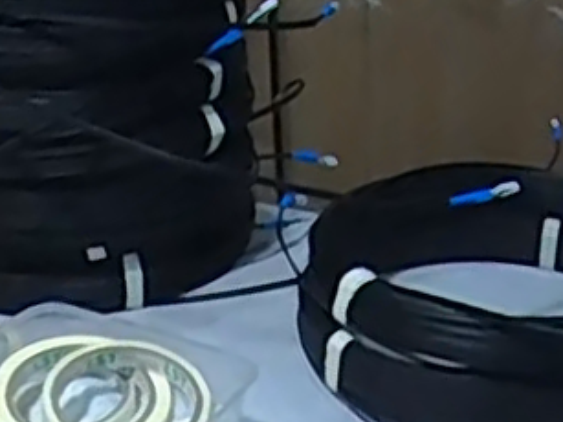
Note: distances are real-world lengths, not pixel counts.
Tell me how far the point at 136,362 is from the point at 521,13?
3.008ft

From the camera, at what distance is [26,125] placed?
29.97 inches

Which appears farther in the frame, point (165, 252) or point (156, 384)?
point (165, 252)

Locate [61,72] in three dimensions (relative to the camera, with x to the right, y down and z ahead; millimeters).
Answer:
(-145, -92, 748)

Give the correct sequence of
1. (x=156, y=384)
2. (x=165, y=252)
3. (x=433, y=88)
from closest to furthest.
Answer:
(x=156, y=384)
(x=165, y=252)
(x=433, y=88)

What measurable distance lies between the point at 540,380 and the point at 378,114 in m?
0.962

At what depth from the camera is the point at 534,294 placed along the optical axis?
0.858m

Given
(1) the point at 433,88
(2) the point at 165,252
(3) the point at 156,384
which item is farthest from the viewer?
(1) the point at 433,88

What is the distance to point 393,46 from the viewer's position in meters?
1.532

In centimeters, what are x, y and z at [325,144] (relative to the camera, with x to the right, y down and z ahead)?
(6.6, -10.0, 164.9)

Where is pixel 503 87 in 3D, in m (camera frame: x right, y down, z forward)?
(0.299, -0.167, 1.467)

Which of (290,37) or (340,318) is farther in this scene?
(290,37)

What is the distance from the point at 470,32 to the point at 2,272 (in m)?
0.832

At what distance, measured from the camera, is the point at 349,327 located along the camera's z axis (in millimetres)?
693

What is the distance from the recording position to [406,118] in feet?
5.147

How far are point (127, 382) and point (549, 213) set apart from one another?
1.254 ft

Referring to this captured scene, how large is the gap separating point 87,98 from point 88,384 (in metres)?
0.201

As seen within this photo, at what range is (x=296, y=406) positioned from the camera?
71.5cm

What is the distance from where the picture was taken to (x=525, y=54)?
4.691 feet

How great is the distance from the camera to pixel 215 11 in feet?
2.660

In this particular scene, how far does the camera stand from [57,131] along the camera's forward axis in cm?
76.0

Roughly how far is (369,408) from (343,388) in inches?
0.83

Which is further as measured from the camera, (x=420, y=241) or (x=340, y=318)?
(x=420, y=241)
